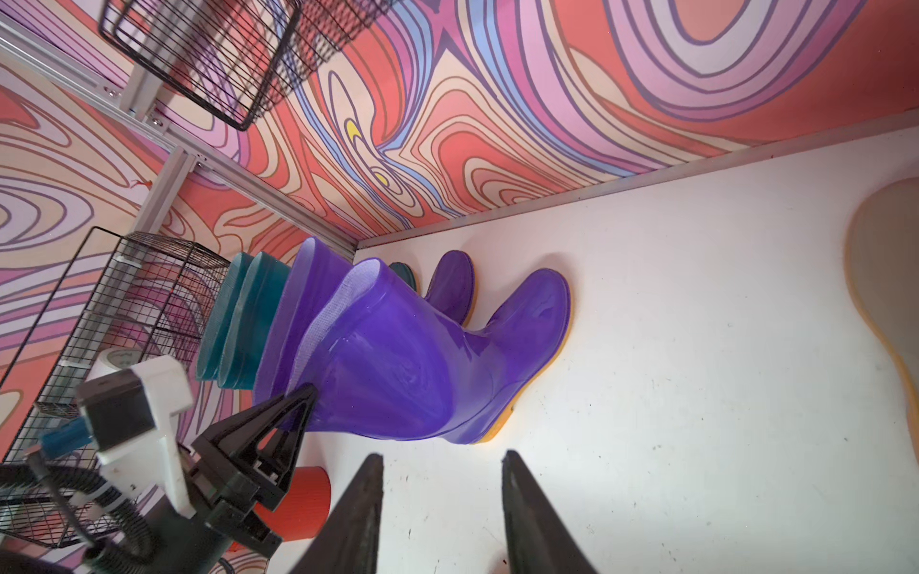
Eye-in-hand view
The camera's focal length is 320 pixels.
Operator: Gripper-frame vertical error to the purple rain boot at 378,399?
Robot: Down: 0.135 m.
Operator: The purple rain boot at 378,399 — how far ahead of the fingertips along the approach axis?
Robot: Roughly 0.162 m.
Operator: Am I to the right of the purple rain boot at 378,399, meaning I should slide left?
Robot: yes
